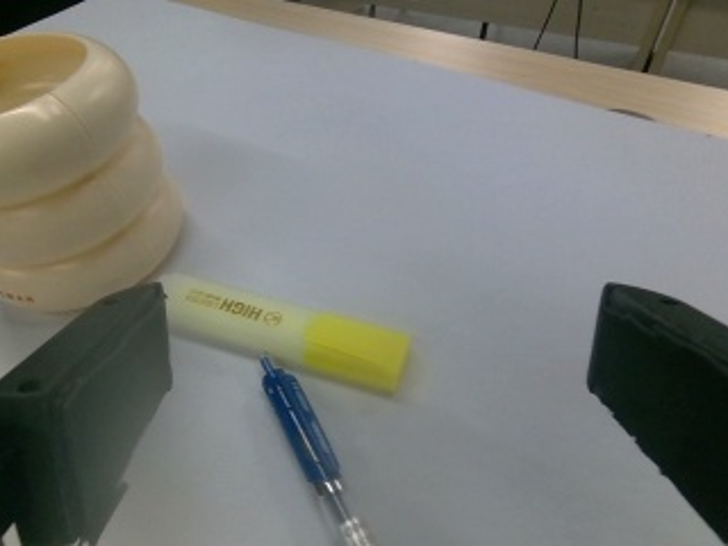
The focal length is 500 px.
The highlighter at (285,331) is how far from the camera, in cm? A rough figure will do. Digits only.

20

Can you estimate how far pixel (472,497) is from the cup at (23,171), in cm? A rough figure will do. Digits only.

20

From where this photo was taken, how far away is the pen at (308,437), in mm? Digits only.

173

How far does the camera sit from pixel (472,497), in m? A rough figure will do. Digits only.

0.17

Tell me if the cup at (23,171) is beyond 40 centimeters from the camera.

No

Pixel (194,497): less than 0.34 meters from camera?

Yes

